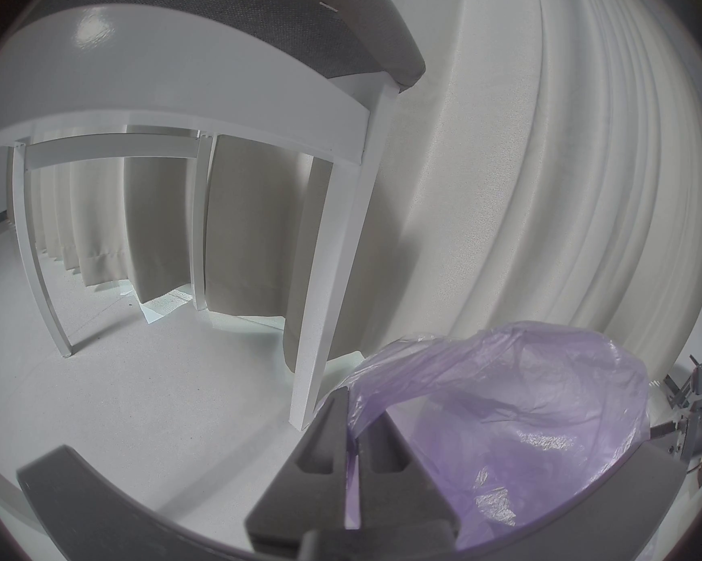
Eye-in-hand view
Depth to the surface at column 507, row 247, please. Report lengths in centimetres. It's about 29.0 cm away.
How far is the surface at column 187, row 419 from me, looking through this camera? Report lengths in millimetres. 222 mm, roughly.
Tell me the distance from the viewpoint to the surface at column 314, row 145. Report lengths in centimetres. About 9.6 cm from the camera.
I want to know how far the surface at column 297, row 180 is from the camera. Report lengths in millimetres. Maybe 334 mm.
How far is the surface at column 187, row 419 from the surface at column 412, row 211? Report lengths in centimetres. That's roughly 47.1 cm.
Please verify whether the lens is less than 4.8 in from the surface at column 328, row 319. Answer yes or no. no
